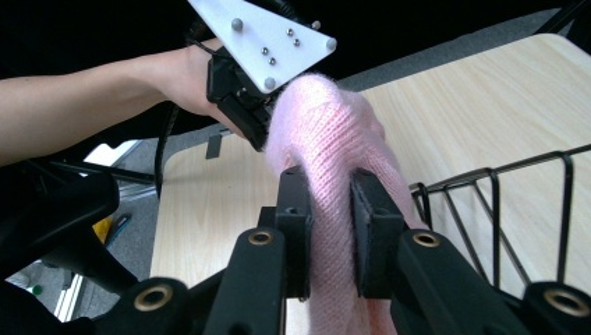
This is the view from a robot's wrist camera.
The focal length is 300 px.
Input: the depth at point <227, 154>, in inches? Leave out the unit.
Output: 17.6
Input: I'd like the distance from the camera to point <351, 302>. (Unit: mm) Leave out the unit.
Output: 83
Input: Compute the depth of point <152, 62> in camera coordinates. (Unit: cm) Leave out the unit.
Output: 27.8
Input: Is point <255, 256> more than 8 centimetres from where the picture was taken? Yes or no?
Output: no
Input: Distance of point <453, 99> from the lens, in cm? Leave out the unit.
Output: 39.7
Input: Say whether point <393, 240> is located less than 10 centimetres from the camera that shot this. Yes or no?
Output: yes
